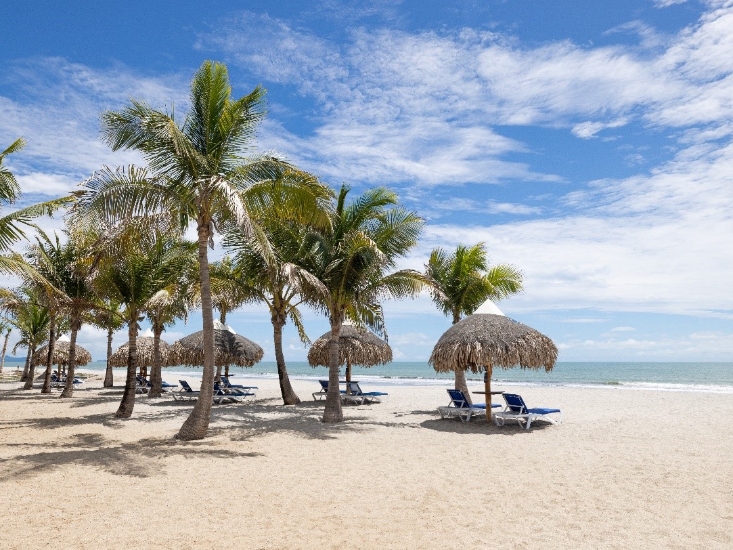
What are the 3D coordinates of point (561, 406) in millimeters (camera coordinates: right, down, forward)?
(6593, 4431, 17205)

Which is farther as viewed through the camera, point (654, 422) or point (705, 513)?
point (654, 422)

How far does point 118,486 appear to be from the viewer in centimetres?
583

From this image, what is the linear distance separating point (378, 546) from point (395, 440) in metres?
5.33

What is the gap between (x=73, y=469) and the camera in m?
6.57

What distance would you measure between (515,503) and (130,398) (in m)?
10.3

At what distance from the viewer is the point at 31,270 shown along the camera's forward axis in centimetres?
931

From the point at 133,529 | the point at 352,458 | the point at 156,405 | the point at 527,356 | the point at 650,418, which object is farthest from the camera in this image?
the point at 156,405

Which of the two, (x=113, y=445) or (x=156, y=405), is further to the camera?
(x=156, y=405)

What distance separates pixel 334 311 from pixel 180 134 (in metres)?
5.78

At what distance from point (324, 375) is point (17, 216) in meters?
63.8

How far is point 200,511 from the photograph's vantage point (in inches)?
200

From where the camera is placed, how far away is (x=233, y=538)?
14.3 ft

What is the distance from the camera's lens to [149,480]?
243 inches

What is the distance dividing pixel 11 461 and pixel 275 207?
5.80m

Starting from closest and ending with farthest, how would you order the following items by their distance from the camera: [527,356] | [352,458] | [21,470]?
1. [21,470]
2. [352,458]
3. [527,356]

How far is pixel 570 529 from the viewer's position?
15.6 feet

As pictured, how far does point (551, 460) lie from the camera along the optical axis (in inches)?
304

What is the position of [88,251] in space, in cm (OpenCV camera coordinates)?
(-581, -49, 1060)

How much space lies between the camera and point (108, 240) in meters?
9.53

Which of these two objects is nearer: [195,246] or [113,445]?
[113,445]

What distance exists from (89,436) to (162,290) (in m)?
4.21

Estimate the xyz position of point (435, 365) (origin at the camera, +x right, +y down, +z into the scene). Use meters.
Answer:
(1.63, 2.13, 11.97)
